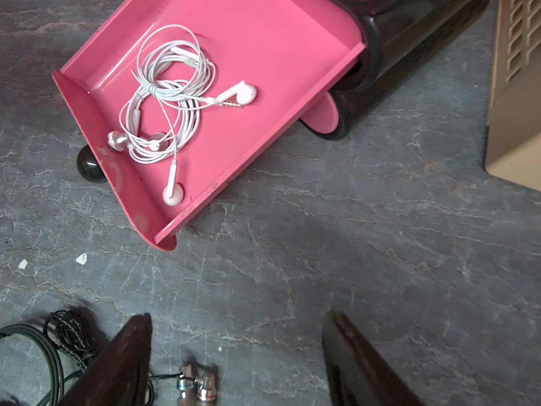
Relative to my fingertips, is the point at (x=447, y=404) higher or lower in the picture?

Lower.

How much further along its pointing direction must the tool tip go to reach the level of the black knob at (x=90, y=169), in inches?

~5.1 inches.

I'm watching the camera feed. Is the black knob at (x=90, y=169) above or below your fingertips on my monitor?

Above.

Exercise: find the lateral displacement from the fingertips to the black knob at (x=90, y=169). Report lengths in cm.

Left: 11.0 centimeters.

